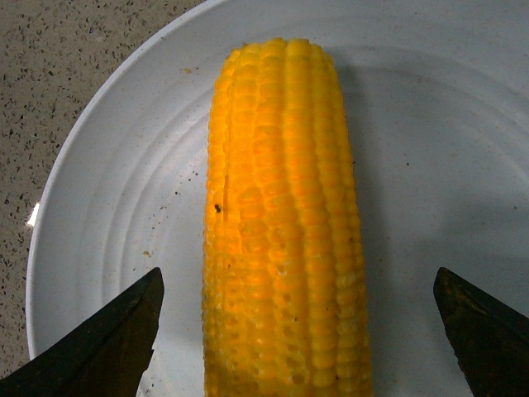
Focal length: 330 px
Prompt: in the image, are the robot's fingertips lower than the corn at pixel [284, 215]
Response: Yes.

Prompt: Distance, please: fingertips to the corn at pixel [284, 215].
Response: 27 mm.

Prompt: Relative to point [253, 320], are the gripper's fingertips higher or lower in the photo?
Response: Higher.

